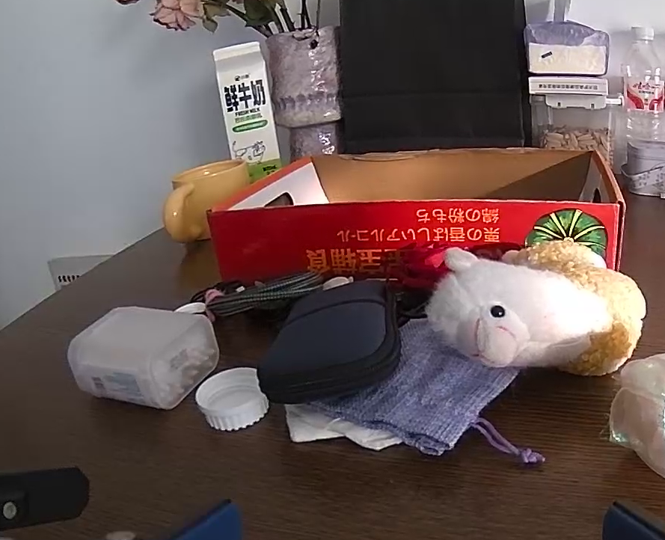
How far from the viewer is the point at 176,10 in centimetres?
71.4

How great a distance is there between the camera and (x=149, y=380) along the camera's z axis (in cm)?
31.1

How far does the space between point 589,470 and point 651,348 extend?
12.3 centimetres

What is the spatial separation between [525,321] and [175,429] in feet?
0.659

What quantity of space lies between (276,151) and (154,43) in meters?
0.443

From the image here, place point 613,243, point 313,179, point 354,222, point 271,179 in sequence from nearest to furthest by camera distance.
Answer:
point 613,243
point 354,222
point 271,179
point 313,179

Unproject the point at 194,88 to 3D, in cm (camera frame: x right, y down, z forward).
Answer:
(-27.4, -35.6, 102.2)

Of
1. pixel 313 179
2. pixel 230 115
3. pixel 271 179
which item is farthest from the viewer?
pixel 230 115

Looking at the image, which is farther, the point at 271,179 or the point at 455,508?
the point at 271,179

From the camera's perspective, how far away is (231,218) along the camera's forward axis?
45.7 cm

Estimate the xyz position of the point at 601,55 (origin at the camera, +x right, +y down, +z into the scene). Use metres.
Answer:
(0.316, -0.281, 0.598)

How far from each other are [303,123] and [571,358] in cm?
64.4

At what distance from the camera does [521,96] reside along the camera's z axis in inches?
26.48

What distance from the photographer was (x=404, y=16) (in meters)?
0.714

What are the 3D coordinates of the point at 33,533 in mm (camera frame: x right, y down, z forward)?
(-162, 125, 236)

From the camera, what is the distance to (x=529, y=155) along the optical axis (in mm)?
568

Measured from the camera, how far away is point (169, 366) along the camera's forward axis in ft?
1.051

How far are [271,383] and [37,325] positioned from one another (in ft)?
1.203

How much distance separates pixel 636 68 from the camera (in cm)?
66.8

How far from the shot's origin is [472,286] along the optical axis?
0.259 meters

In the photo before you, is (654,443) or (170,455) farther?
(170,455)

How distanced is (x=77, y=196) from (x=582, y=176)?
3.764 ft
